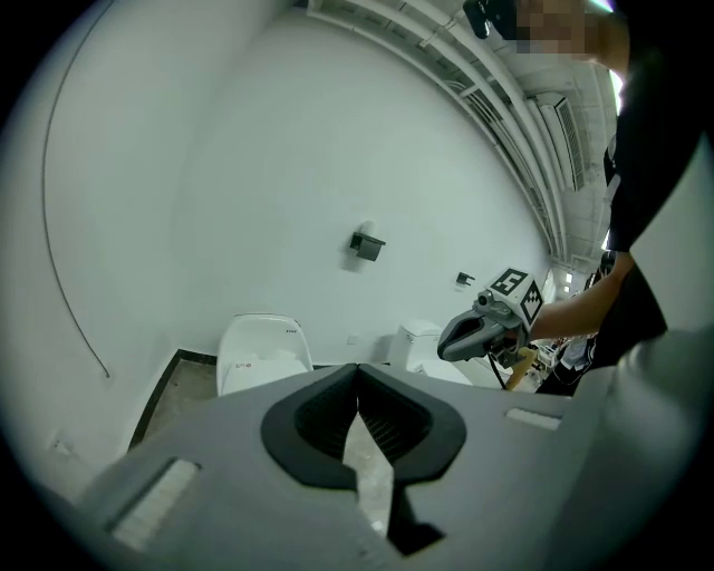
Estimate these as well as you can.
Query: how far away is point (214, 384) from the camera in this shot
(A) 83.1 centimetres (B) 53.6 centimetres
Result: (A) 83.1 centimetres
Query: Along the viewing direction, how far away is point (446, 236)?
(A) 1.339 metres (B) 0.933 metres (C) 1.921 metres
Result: (A) 1.339 metres
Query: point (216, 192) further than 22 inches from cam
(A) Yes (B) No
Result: (A) Yes
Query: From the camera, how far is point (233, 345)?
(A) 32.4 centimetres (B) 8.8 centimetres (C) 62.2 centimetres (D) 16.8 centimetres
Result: (C) 62.2 centimetres
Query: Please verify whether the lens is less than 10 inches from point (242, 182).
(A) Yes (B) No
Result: (B) No
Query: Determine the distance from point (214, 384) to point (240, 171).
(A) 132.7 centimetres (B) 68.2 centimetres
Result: (A) 132.7 centimetres
